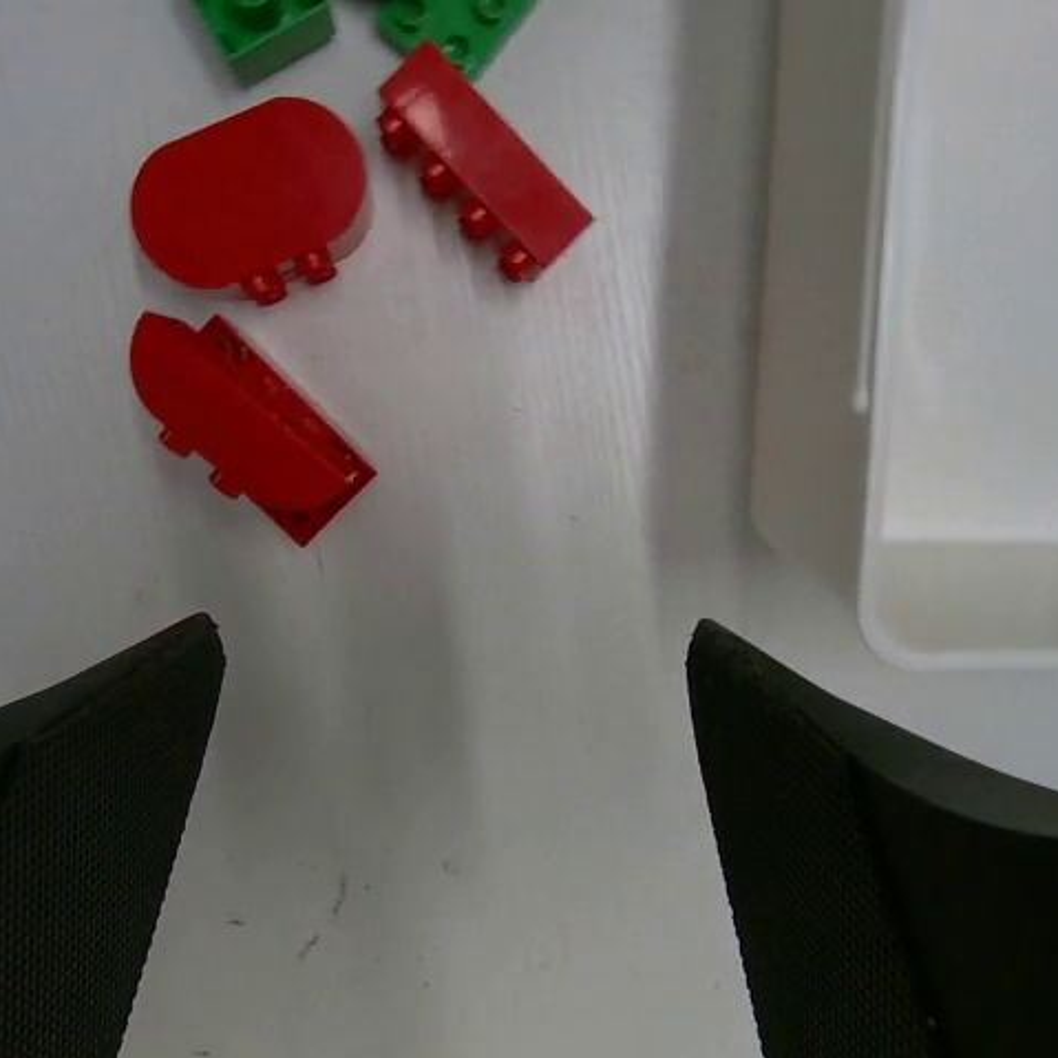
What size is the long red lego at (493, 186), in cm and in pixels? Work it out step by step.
Actual span ≈ 6.3 cm
Edges: (391, 75), (557, 255)
Span in pixels = √((557 − 391)² + (255 − 75)²) = 245 px
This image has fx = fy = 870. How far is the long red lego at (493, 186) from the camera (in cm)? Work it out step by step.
Depth = focal length × actual span ÷ span in pixels = 870 × 6.3 ÷ 245 = 22.4 cm
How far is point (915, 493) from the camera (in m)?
0.278
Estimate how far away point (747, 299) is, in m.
0.266
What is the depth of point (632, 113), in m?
0.255
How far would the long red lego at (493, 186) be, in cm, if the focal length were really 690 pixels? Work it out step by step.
Depth = focal length × actual span ÷ span in pixels = 690 × 6.3 ÷ 245 = 17.7 cm
